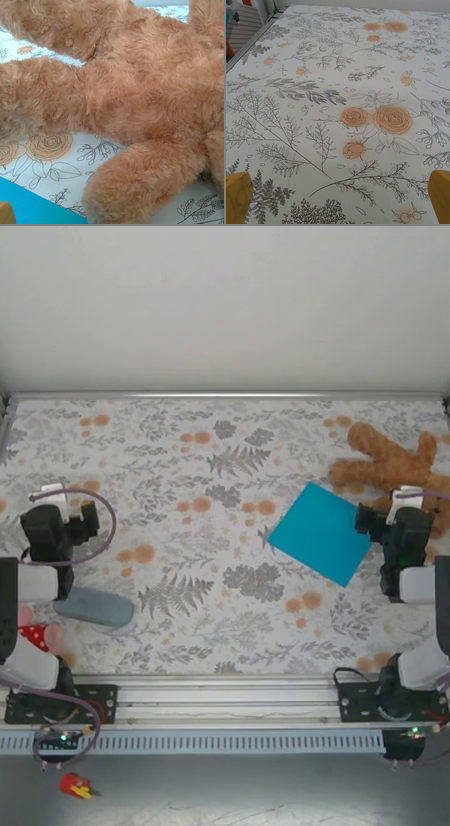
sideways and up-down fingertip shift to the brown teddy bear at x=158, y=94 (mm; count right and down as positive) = 21, -31
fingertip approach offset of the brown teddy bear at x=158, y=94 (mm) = 68
